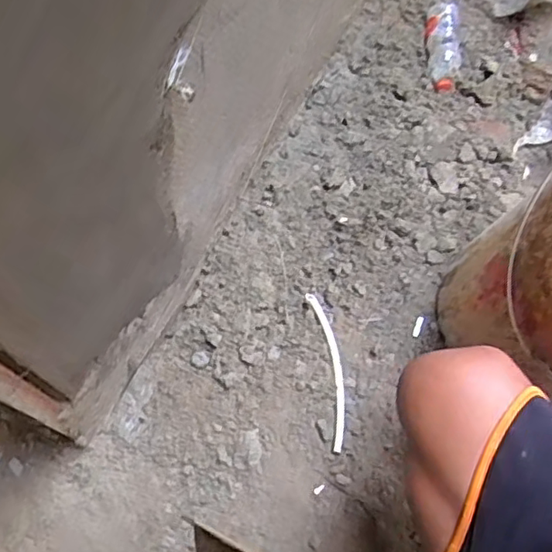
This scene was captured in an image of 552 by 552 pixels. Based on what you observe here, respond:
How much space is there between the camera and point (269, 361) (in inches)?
30.60

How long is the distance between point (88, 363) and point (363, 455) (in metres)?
0.385

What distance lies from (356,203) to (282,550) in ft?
1.547

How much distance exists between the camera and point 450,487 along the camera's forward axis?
1.708 ft

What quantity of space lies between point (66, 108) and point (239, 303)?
1.454ft

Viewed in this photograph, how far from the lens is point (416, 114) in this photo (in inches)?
37.55

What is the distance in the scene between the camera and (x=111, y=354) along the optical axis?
633 millimetres

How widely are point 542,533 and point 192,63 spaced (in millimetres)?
476

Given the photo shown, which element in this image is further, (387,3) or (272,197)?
(387,3)

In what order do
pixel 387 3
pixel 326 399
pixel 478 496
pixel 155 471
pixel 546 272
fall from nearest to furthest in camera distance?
pixel 478 496 → pixel 546 272 → pixel 155 471 → pixel 326 399 → pixel 387 3

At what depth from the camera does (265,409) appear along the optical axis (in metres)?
0.759

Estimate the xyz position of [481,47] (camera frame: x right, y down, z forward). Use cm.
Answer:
(34.6, -38.4, 107.0)

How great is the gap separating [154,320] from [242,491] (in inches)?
9.28

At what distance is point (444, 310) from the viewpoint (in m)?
0.830

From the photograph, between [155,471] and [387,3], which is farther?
[387,3]

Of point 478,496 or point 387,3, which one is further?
point 387,3

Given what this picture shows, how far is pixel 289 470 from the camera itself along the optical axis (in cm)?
75.2

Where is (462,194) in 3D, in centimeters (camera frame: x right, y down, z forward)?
(27.9, -12.1, 93.6)

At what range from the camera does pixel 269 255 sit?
81.3 centimetres

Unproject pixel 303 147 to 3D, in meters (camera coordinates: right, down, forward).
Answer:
(0.038, -0.182, 0.882)

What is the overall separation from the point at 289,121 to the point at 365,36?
0.205 metres

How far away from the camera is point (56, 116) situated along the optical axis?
363 mm

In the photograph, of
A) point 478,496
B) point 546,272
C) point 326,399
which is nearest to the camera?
point 478,496
